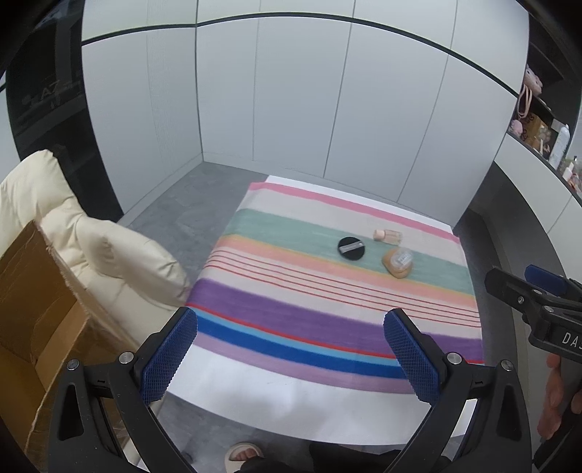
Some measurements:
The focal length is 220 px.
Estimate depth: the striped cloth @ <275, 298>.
about 34.9 centimeters
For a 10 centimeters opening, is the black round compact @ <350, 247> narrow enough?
yes
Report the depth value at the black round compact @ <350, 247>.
about 41.5 centimeters
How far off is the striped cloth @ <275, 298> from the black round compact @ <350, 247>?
about 17.3 centimeters
